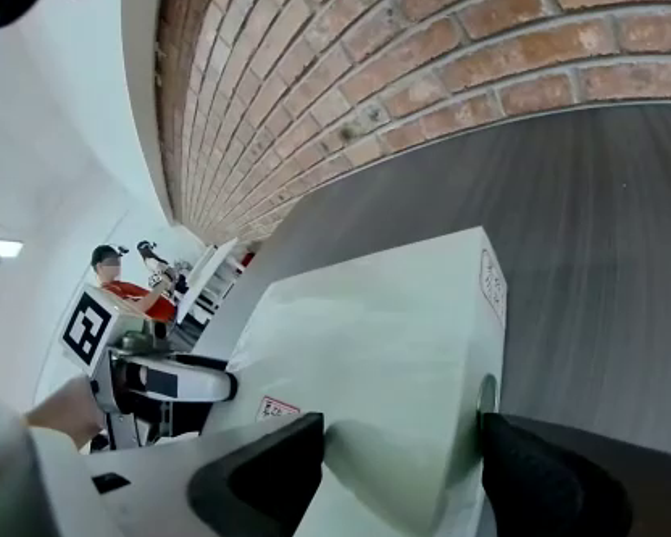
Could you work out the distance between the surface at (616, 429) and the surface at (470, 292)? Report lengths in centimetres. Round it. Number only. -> 10
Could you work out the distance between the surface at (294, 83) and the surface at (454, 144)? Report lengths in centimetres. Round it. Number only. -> 36
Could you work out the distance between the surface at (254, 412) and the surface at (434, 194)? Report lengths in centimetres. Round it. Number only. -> 29
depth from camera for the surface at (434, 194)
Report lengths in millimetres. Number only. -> 286
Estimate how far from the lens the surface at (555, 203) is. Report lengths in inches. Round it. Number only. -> 6
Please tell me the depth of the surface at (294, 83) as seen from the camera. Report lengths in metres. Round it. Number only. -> 0.48
